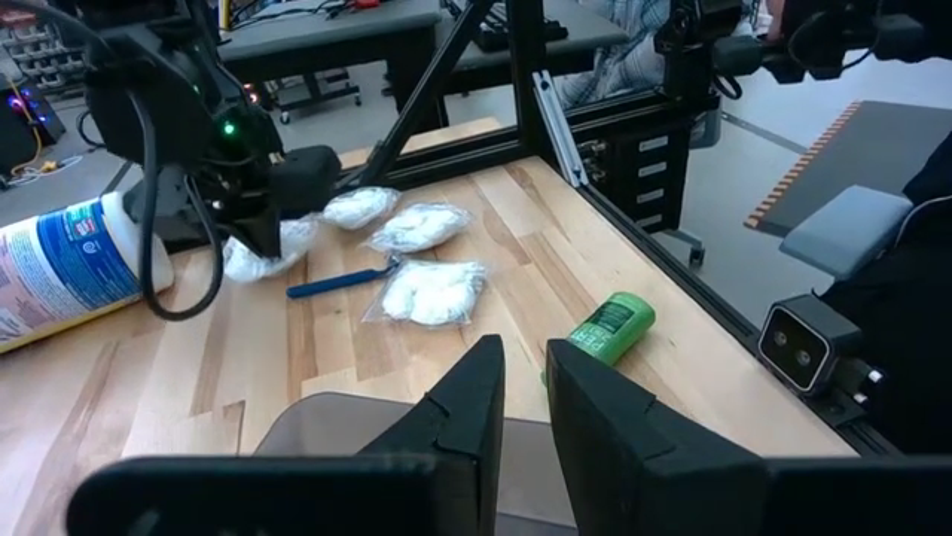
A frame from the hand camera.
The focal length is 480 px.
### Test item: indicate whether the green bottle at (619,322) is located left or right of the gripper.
Right.

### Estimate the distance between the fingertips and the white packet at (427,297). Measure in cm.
Approximately 30.5 cm.

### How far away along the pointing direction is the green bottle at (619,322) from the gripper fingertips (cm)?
Approximately 21.7 cm.

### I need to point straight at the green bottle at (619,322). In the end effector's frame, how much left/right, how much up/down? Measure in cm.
8.9 cm to the right, 9.6 cm down.

